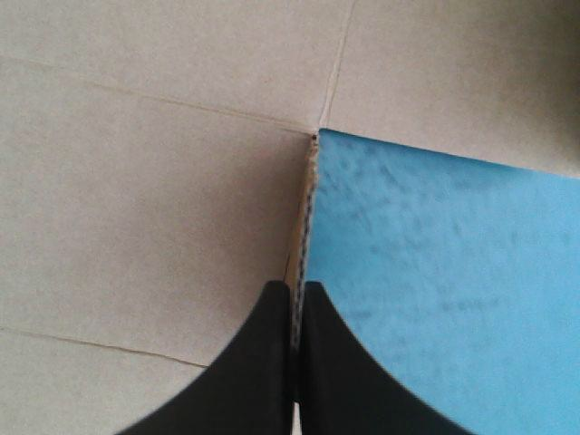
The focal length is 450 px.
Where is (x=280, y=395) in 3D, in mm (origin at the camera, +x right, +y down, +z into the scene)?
(-1, 31, 71)

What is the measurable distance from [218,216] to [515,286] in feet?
0.429

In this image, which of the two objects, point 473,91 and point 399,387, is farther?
point 473,91

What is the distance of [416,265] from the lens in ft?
0.622

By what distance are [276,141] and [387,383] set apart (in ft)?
0.392

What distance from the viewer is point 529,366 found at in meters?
0.200

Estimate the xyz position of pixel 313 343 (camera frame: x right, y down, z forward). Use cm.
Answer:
(0.5, 2.9, 8.8)

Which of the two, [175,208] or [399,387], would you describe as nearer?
[399,387]

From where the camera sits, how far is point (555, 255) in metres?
0.195

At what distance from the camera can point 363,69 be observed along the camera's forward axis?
179 mm

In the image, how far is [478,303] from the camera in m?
0.194

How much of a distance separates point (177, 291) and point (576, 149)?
0.176 meters

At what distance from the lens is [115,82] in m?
0.171

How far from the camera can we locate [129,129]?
0.570ft

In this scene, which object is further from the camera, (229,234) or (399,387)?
(229,234)

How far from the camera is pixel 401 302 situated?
19.1 centimetres

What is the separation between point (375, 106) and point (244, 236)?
0.245 ft

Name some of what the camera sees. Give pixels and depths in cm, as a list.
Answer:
- box (164,208): 17.8 cm
- cover (435,273): 19.1 cm
